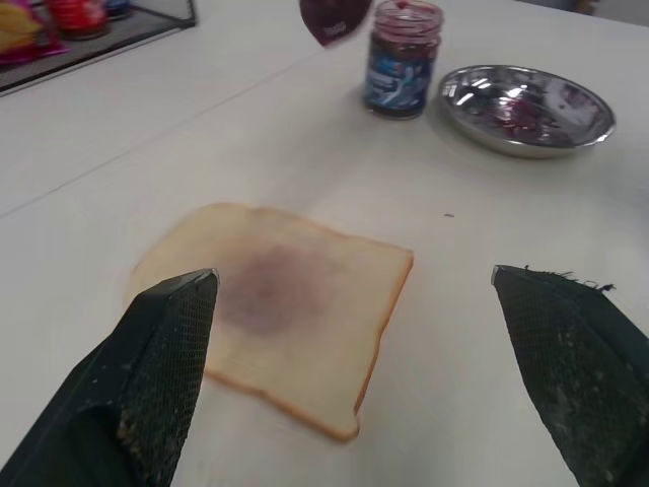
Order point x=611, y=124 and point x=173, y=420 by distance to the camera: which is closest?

Point x=173, y=420.

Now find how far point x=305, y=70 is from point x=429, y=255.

Around 10.2 inches.

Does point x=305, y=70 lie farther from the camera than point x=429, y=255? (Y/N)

Y.

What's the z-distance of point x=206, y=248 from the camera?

Around 9.2 inches.

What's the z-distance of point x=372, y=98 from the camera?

Around 13.3 inches.

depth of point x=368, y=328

Around 7.9 inches.

